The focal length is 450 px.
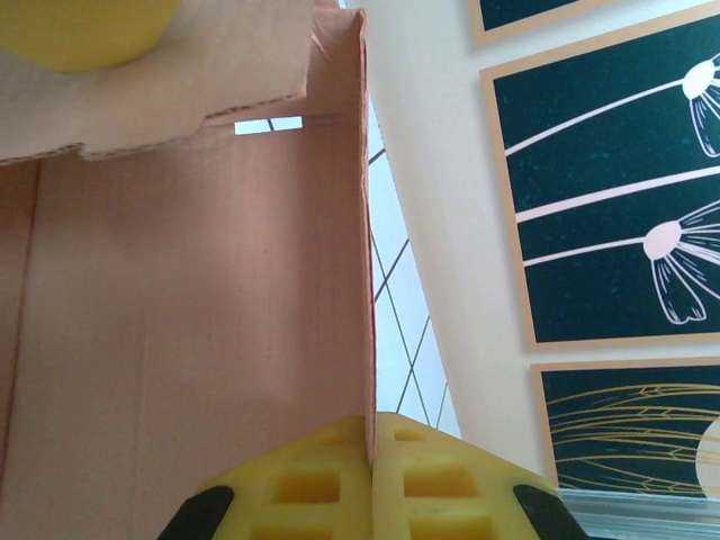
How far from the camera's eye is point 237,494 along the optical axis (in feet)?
0.204

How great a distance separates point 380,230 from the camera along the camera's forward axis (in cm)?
41.4

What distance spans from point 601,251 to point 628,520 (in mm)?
386

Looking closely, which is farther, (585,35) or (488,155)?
(488,155)

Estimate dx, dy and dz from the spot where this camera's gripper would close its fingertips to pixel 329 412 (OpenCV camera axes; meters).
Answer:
(-0.009, -0.001, 0.014)

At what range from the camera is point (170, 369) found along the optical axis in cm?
11.6

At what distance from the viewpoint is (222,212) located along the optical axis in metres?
0.120

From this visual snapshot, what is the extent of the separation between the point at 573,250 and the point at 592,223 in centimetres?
3.5

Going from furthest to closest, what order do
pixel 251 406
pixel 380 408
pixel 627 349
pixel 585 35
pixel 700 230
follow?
1. pixel 627 349
2. pixel 700 230
3. pixel 585 35
4. pixel 380 408
5. pixel 251 406

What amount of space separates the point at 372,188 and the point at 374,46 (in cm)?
15.3

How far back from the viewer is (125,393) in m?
0.117

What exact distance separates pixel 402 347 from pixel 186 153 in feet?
1.091

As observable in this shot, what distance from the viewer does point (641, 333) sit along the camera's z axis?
19.47 inches

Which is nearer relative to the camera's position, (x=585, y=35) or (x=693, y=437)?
(x=585, y=35)

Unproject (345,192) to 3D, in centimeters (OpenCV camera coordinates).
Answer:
(-0.4, -2.2, 11.8)

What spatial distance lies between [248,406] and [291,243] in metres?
0.043

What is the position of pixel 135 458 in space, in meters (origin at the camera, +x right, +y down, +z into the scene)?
(-0.058, 0.047, 0.114)

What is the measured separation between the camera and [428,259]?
52.5 centimetres

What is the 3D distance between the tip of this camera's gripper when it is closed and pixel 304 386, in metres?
0.024

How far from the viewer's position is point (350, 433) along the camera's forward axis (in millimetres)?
81

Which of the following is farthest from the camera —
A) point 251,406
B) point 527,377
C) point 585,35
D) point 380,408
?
point 527,377

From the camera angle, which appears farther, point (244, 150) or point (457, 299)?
point (457, 299)

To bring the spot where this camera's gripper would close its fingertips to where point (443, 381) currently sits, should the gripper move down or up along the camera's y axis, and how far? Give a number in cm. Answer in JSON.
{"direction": "down", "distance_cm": 9.8}

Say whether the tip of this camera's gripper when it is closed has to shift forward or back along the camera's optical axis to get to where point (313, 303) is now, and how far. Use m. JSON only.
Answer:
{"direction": "forward", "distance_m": 0.020}

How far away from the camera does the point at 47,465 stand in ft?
0.388

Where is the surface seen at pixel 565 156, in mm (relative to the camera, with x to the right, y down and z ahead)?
(204, -117, 437)

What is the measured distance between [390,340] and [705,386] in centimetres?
38.3
